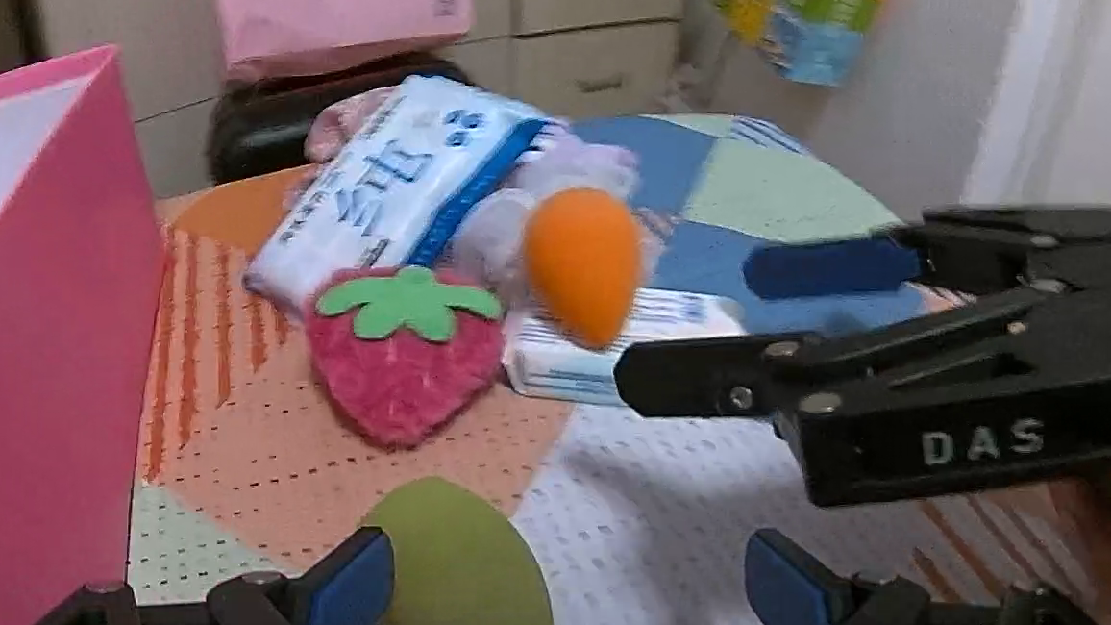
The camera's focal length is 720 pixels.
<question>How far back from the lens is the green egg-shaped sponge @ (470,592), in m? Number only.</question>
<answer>0.16</answer>
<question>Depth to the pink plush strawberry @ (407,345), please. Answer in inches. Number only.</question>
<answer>8</answer>
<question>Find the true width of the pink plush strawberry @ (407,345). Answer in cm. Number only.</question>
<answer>6</answer>
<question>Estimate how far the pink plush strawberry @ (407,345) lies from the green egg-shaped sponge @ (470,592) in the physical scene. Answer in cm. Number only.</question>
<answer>8</answer>
